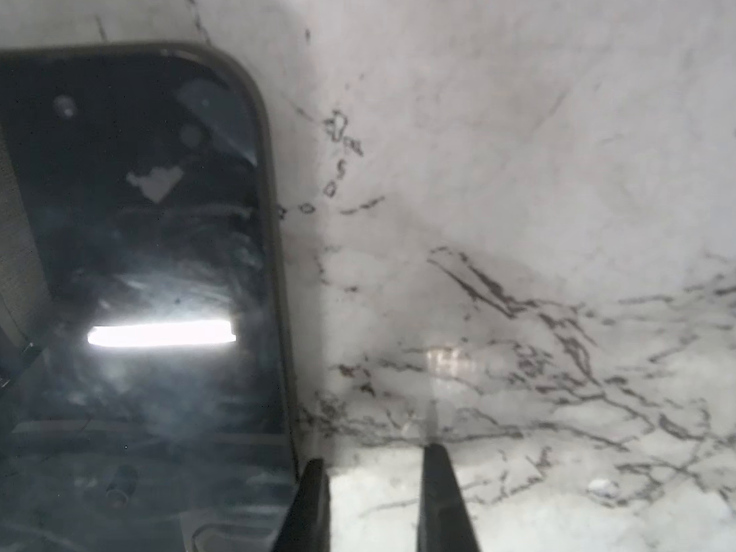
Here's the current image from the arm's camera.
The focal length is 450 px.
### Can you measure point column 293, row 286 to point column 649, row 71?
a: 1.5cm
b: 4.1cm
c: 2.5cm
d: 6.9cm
d

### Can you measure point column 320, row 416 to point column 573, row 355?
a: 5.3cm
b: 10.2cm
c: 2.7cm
a

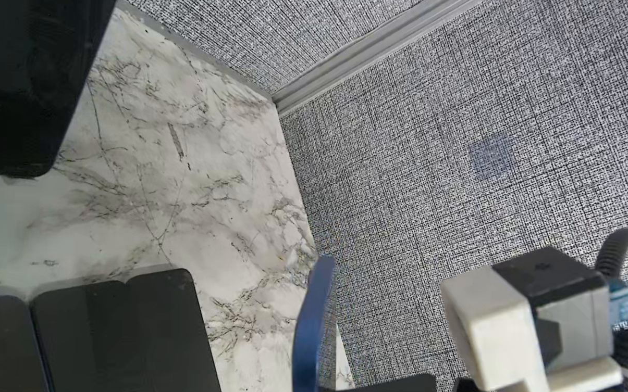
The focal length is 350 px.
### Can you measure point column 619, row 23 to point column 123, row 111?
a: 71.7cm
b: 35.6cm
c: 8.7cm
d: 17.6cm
a

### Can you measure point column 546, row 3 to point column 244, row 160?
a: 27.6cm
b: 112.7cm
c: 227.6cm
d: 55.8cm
d

